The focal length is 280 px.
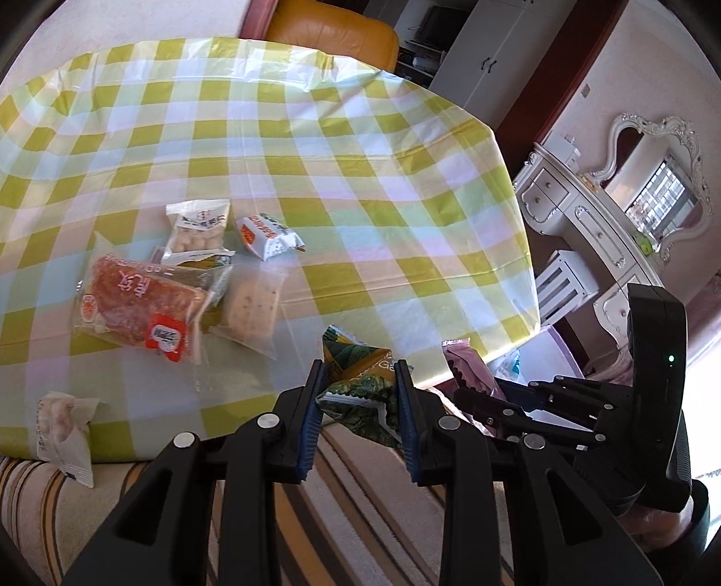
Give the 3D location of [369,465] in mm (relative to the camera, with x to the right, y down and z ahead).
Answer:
(6, 104, 148)

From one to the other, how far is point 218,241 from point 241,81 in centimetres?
42.2

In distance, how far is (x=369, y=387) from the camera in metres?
0.102

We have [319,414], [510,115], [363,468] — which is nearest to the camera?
[319,414]

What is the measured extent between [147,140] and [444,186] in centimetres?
49.2

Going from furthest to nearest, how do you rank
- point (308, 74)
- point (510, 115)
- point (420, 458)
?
point (510, 115) → point (308, 74) → point (420, 458)

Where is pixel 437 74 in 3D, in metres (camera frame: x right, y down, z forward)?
(0.636, -1.837, 1.779)

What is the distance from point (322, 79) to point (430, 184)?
0.349 m

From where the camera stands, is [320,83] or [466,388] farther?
[320,83]

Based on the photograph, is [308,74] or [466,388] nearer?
[466,388]

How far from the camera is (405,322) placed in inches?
10.79

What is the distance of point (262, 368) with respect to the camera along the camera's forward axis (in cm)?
19.4

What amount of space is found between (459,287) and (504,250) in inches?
4.83

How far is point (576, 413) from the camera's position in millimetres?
137

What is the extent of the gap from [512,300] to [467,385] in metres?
0.250

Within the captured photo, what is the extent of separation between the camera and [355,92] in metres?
0.483

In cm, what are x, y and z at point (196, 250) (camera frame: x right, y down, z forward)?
(-13.7, -3.6, 20.6)

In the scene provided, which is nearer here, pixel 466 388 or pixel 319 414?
pixel 319 414

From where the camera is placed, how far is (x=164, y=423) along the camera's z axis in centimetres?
14.1

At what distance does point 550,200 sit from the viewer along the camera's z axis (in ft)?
3.788

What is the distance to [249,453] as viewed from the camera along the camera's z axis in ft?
0.201

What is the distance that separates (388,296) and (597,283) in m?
1.392

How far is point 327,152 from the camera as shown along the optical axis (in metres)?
0.421
